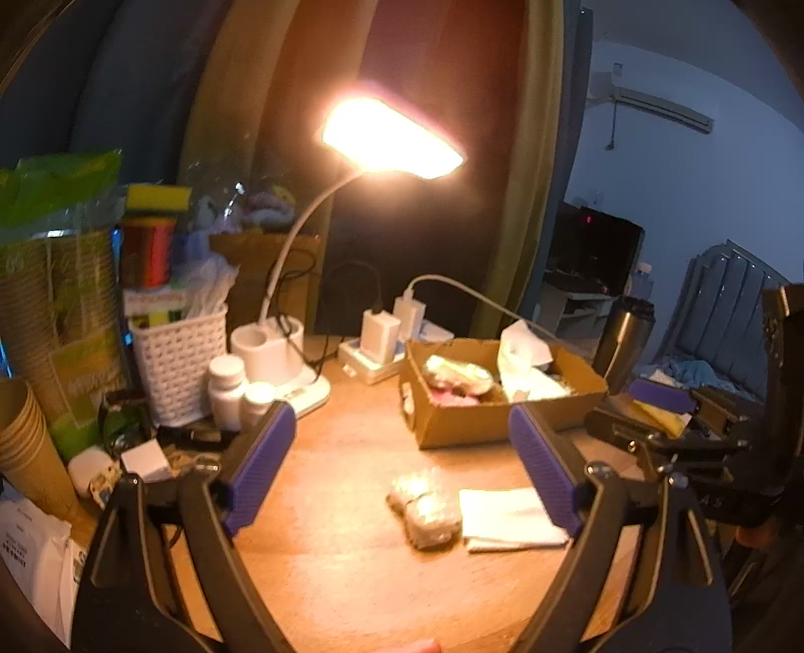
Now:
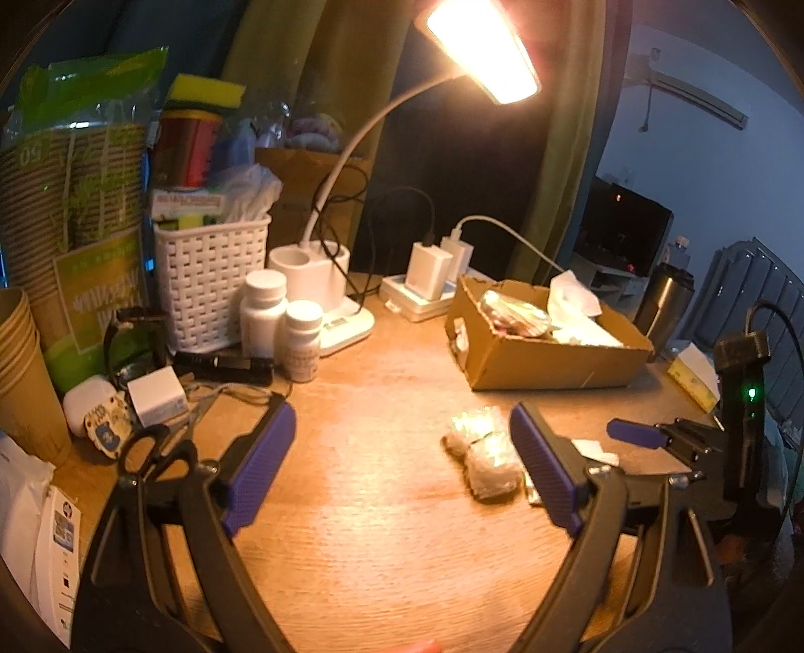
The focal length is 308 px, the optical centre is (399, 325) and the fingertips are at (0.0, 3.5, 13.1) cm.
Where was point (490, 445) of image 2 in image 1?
[422, 505]
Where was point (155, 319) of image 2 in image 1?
[138, 401]
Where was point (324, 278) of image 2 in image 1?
[281, 354]
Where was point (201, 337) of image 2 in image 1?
[179, 412]
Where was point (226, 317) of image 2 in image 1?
[198, 394]
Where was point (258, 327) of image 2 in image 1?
[224, 406]
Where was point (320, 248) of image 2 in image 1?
[277, 325]
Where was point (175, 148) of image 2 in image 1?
[137, 254]
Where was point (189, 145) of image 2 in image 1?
[149, 251]
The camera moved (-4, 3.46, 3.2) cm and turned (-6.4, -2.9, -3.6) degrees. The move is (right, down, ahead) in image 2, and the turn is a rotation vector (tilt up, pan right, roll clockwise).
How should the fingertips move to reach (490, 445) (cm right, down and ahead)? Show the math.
Same point in image 1: (422, 505)
Lens distortion: too large to triangulate
Estimated depth ≈ 18.6 cm
Right of the camera ≈ 6.0 cm
Down from the camera ≈ 8.0 cm
From the fingertips = (right, down, depth) − fingertips = (6.0, 8.0, 18.6) − (0.0, 3.5, 13.1) = (6.0, 4.5, 5.5) cm
Would closing now pinch that exact spot? no
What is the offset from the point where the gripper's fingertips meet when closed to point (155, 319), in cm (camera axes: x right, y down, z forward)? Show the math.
Same point in image 1: (138, 401)
Lens distortion: too large to triangulate
Estimated depth ≈ 17.7 cm
Right of the camera ≈ -18.4 cm
Down from the camera ≈ -0.5 cm
From the fingertips = (right, down, depth) − fingertips = (-18.4, -0.5, 17.7) − (0.0, 3.5, 13.1) = (-18.4, -4.0, 4.6) cm
Would closing now pinch that exact spot? no
